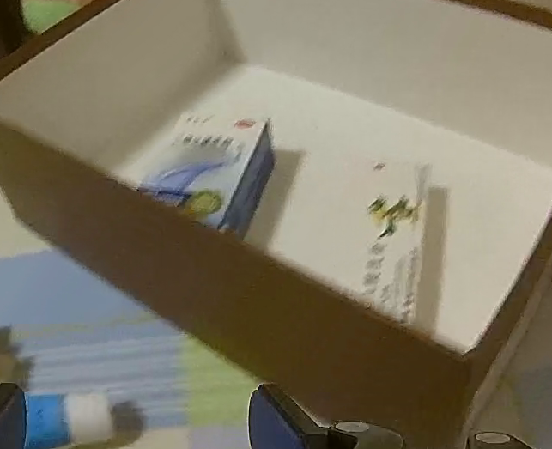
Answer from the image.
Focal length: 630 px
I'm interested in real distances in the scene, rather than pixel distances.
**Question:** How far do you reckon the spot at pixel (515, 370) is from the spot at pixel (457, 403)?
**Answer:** about 12.1 centimeters

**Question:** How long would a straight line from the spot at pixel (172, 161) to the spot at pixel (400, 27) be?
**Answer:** about 18.3 centimeters

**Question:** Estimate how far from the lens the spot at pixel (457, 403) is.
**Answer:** about 22.2 centimeters

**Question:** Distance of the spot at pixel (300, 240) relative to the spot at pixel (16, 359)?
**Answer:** about 19.1 centimeters

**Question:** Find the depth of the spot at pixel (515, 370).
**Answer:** about 32.4 centimeters

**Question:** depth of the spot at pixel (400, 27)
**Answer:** about 42.7 centimeters

